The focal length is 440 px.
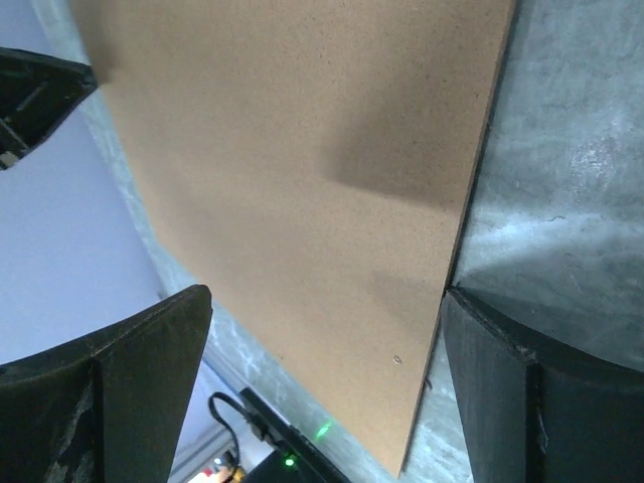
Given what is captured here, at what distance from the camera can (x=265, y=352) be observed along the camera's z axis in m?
0.36

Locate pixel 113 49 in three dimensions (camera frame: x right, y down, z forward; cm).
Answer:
(-13.1, -12.0, 27.8)

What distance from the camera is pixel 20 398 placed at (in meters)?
0.06

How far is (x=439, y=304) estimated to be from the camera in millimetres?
154

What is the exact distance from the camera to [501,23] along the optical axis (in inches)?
3.63

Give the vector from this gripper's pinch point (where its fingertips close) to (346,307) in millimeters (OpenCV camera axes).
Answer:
(10, 13, 60)

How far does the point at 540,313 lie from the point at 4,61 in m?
0.32

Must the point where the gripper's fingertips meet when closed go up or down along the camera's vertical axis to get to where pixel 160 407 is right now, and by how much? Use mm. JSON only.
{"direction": "down", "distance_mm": 23}

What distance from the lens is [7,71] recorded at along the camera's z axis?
27.4 cm

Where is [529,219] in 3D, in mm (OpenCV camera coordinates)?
(54, -6, 111)

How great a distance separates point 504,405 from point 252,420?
42.7 cm

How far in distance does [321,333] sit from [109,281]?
1.280 ft

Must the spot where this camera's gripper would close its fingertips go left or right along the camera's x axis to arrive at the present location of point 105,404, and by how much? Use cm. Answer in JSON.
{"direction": "left", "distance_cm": 4.3}

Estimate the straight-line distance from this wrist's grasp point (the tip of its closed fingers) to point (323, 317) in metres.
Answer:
0.09

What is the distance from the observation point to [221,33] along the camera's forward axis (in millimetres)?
175

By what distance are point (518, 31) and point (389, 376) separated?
0.16 m

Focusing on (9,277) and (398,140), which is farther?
(9,277)

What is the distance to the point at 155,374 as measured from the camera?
0.11m

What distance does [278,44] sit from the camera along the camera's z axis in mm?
152

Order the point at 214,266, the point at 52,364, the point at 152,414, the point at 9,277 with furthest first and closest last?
the point at 9,277, the point at 214,266, the point at 152,414, the point at 52,364

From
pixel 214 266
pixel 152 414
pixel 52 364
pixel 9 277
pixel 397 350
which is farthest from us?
pixel 9 277

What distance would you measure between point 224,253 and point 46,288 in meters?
0.30

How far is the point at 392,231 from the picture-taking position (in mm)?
155

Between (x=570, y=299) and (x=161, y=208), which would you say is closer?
(x=570, y=299)

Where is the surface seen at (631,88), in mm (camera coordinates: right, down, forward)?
(59, -29, 80)

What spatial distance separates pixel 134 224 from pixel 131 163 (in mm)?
172

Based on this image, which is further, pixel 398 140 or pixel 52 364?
pixel 398 140
